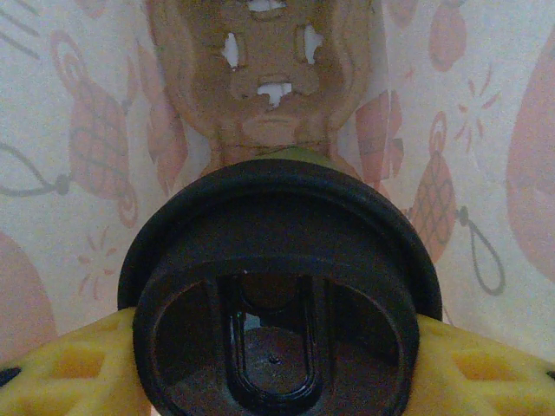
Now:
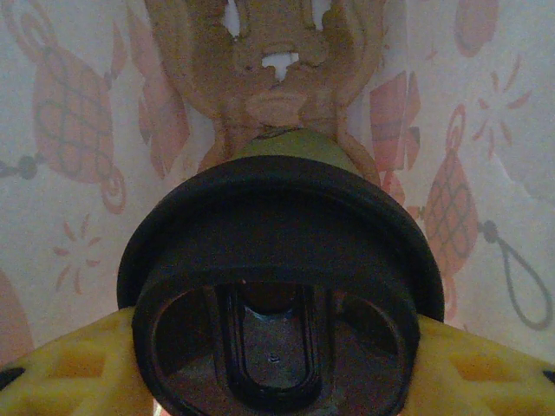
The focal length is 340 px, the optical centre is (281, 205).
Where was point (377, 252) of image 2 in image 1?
on the gripper
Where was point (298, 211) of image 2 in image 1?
moved
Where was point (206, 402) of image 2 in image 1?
moved
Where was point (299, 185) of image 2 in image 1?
moved
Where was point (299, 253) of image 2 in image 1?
moved
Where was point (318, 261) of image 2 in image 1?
moved
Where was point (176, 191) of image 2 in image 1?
moved
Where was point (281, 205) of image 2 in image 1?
moved
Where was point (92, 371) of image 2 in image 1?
on the gripper
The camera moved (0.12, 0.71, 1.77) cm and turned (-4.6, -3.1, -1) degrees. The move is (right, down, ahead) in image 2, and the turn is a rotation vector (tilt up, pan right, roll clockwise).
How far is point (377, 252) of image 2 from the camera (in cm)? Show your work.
In image 1: it moves with the camera, so can't triangulate
Estimated depth ≈ 7.3 cm
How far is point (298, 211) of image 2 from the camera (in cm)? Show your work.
In image 1: it moved, so can't triangulate
Estimated depth ≈ 7.5 cm
